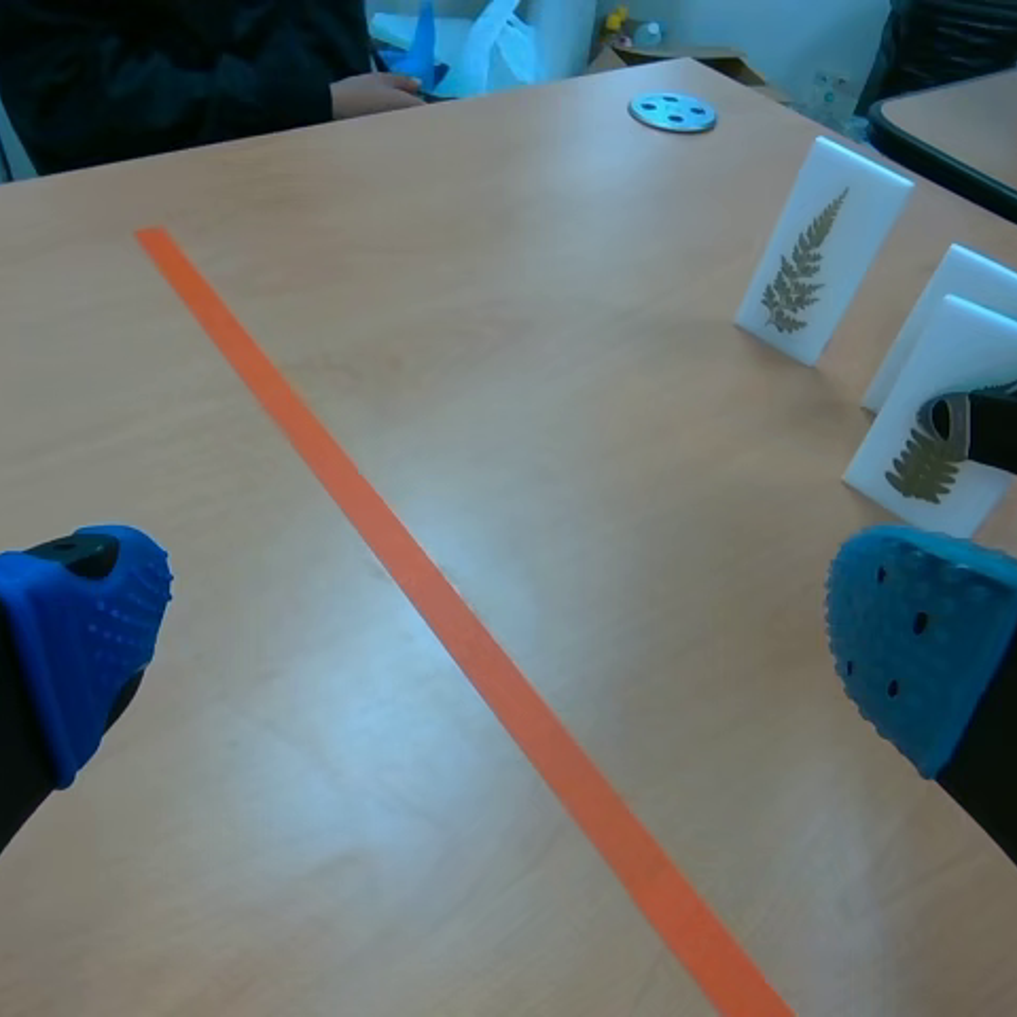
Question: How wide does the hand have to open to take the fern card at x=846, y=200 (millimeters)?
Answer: About 53 mm

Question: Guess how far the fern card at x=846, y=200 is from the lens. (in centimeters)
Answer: About 43.1 cm

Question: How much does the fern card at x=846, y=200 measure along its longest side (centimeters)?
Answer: About 11.1 cm

